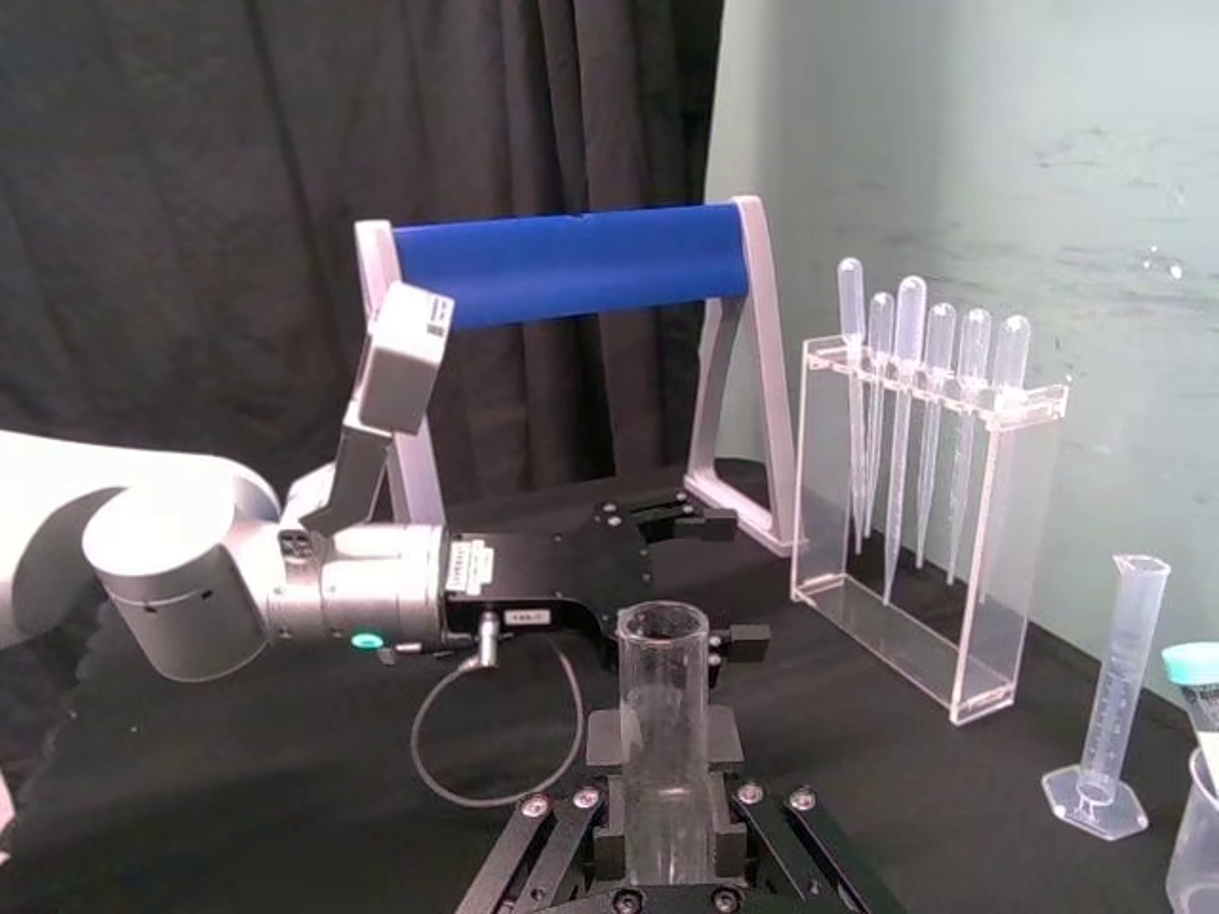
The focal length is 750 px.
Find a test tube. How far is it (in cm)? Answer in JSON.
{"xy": [679, 756], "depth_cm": 14.6}
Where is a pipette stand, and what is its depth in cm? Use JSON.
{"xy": [972, 671], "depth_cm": 41.1}
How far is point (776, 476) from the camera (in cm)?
60.2
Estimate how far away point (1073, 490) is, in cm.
76.1
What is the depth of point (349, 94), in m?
1.03
